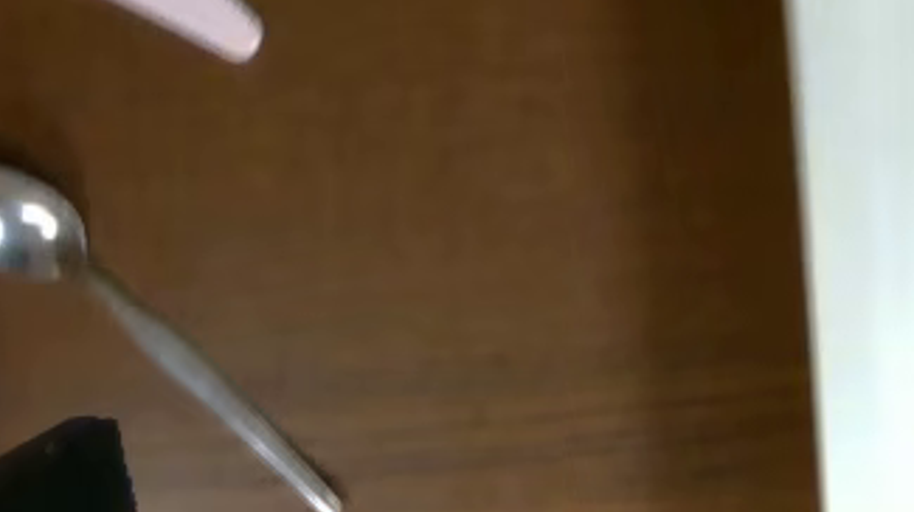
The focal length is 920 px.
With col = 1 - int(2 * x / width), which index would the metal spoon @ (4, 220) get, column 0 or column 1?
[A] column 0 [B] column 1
B

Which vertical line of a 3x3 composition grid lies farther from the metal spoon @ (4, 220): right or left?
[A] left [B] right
B

